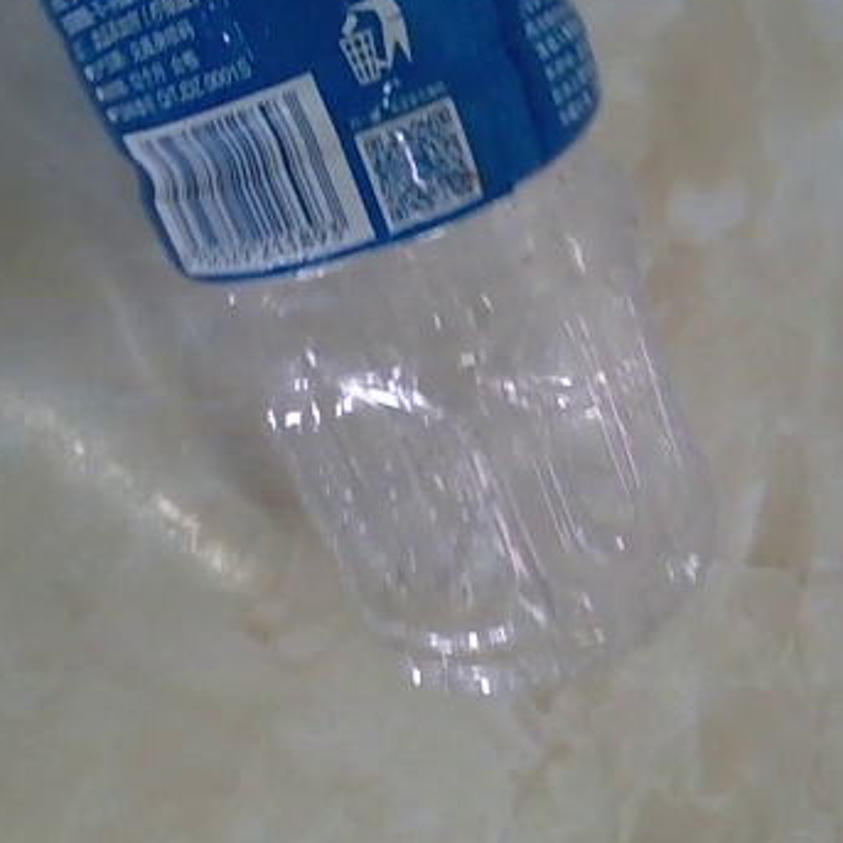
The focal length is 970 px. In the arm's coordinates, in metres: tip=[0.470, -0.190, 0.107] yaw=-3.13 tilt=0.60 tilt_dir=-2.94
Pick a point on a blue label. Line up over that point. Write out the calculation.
Blue label: pixel (296, 28)
Going straight down, the gripper lands at: (112, 455)
Gap right in the picture ≈ 0.006 m
Gap up in the picture ≈ 0.066 m
Picture right, in the arm's axes = (cos(yaw), sin(yaw)) = (cos(-3.13), sin(-3.13)) = (-1.000, -0.012)
Picture up, in the arm's axes = (-sin(yaw), cos(yaw)) = (0.012, -1.000)
Move = gap right · picture right + gap up · picture up = 0.006 · (-1.000, -0.012) + 0.066 · (0.012, -1.000) = (-0.005, -0.066) m
Target = tip + move = (0.470, -0.190) + (-0.005, -0.066) = (0.465, -0.256) m
Distance to move = √((-0.005)² + (-0.066)²) = 0.066 m
Lined up before the move (within 0.02 m)? 0.066 ≥ 0.02, so no
